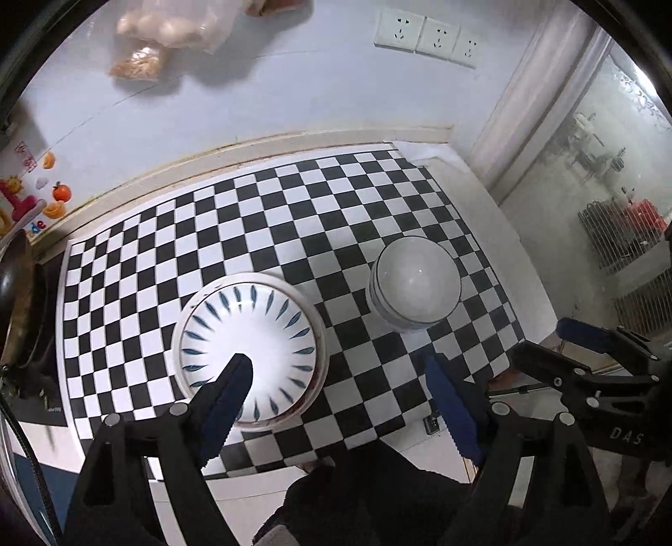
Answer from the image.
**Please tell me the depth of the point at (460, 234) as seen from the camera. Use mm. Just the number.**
439

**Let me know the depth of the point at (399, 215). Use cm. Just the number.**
44

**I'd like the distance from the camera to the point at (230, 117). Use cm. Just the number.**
36

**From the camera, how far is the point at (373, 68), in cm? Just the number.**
35

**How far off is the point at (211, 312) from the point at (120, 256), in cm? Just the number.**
26

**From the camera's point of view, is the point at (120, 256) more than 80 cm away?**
No.

